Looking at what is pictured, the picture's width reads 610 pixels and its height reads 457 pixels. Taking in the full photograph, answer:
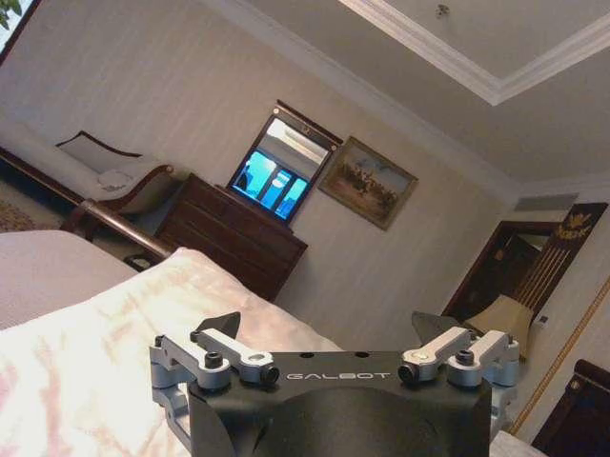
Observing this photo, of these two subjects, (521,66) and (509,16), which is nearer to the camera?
(509,16)

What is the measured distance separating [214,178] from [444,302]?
102.36 inches

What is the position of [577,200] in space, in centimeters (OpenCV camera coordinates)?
(211.7, -25.6, 291.0)

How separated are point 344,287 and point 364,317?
371mm

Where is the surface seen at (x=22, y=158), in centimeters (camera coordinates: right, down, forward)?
(-216.0, -56.9, 284.0)

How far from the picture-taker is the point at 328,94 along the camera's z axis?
3643 mm

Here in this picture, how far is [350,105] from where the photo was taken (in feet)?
12.01

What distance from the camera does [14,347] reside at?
21.85 inches

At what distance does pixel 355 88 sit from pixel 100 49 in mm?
2438

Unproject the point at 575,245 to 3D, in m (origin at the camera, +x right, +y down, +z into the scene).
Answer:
(1.912, 0.086, 2.647)

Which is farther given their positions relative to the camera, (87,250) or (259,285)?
(259,285)

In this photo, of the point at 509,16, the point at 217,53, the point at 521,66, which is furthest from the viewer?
the point at 217,53

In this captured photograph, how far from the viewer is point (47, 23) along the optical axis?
346.5 cm

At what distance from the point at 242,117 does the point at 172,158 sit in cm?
78.1

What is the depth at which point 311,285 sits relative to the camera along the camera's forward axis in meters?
3.73

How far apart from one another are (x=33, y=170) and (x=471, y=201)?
3872 mm

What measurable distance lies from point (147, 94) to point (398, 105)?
2409 mm

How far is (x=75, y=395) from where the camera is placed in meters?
0.54

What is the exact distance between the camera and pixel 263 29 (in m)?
3.57

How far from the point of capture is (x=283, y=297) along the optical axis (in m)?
3.72

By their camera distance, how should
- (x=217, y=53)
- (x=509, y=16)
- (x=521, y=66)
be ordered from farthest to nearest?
(x=217, y=53), (x=521, y=66), (x=509, y=16)

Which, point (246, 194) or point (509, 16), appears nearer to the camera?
point (509, 16)

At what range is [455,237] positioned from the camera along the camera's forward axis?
3.79 metres
